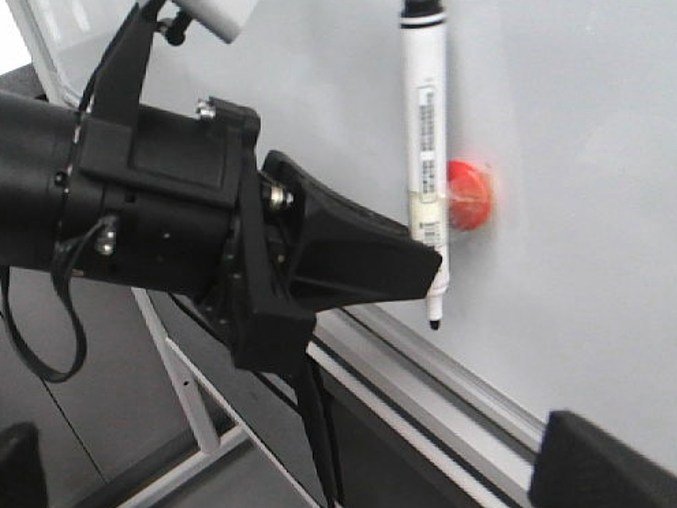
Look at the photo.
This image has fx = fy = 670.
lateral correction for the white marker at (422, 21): Right.
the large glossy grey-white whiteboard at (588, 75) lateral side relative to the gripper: Right.
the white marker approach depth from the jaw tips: 15 centimeters.
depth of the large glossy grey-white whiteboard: 21 centimeters.
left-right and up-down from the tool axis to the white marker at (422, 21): 5 centimeters right, then 7 centimeters up.
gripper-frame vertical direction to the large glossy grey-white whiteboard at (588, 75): Up.
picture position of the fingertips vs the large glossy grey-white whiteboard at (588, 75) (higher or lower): Lower.
